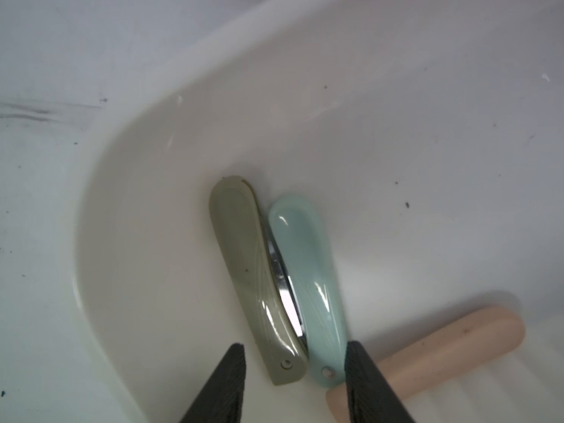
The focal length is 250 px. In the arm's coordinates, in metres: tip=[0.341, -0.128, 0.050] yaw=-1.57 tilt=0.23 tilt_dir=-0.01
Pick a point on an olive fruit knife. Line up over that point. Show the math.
Olive fruit knife: pixel (248, 263)
Where the gripper would land: (283, 315)
Gap right in the picture: about -0.015 m
Gap up in the picture: about 0.024 m
Picture right, in the arm's axes = (cos(yaw), sin(yaw)) = (cos(-1.57), sin(-1.57)) = (0.001, -1.000)
Picture up, in the arm's axes = (-sin(yaw), cos(yaw)) = (1.000, 0.001)
Move = gap right * picture right + gap up * picture up = -0.015 * (0.001, -1.000) + 0.024 * (1.000, 0.001) = (0.024, 0.015) m
Goal = tip + move = (0.341, -0.128) + (0.024, 0.015) = (0.365, -0.113) m
Distance to move = sqrt(0.024^2 + 0.015^2) = 0.028 m
Lined up before the move (within 0.02 m)? 0.028 >= 0.02, so no
